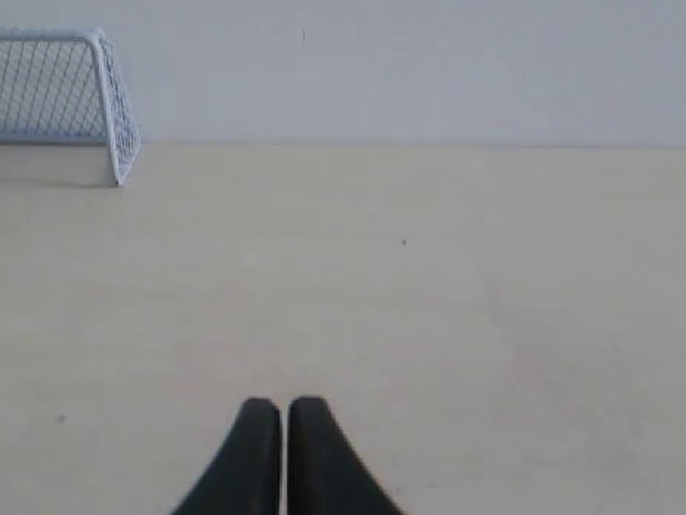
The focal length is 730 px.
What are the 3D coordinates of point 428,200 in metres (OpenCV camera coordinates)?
(0.069, -0.047, 0.601)

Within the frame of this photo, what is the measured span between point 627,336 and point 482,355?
0.307ft

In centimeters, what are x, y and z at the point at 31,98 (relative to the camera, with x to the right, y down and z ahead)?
(-27.9, -14.3, 64.0)

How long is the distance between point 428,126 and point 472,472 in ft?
1.258

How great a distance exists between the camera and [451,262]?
1.720 feet

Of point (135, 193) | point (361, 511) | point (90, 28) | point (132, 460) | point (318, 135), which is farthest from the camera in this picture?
point (318, 135)

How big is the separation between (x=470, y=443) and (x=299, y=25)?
0.391 metres

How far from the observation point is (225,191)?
23.74 inches

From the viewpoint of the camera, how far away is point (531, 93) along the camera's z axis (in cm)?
65.8

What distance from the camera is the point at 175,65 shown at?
63.9cm

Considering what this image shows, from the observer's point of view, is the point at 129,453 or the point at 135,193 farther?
the point at 135,193

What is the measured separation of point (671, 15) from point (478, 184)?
0.672ft

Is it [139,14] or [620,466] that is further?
[139,14]

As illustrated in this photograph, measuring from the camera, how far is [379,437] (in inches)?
15.07

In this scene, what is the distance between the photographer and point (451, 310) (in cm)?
47.8

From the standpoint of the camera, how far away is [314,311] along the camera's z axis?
47.1 cm

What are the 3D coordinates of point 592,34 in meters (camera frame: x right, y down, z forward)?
(0.207, -0.186, 0.629)

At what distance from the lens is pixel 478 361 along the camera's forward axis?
436mm

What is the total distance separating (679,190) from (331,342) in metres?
0.356

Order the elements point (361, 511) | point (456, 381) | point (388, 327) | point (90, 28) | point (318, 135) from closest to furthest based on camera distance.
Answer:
point (361, 511), point (456, 381), point (388, 327), point (90, 28), point (318, 135)

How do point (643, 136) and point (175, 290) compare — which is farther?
point (643, 136)

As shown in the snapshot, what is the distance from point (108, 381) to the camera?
40.9cm

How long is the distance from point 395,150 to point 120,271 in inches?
11.59
